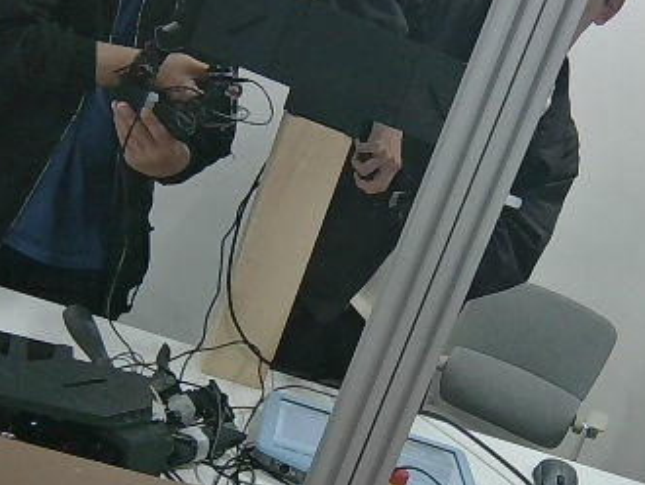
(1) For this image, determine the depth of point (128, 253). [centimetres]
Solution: 172.9 centimetres
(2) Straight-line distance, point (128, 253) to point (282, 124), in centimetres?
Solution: 57.4 centimetres
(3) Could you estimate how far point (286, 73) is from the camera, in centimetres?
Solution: 125.3 centimetres
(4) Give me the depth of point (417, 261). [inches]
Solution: 27.7 inches
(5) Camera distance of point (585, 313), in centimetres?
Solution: 251.4 centimetres
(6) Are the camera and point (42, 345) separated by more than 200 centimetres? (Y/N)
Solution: N
